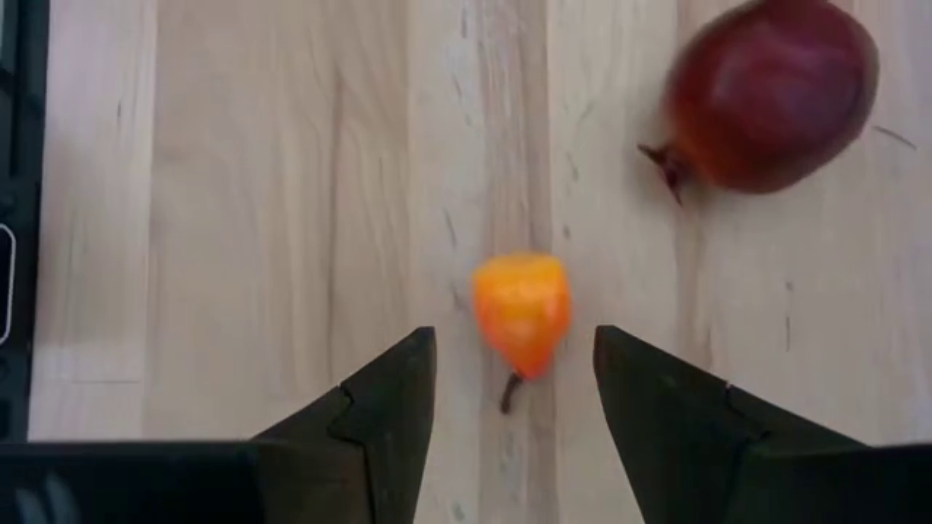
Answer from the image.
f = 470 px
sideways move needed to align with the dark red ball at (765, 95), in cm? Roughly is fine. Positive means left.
-6

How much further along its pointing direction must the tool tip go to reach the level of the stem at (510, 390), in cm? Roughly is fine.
3

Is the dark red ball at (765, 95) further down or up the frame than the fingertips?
up

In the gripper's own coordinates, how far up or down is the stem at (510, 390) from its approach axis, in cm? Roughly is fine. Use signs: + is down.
3

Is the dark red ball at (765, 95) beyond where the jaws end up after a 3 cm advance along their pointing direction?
no

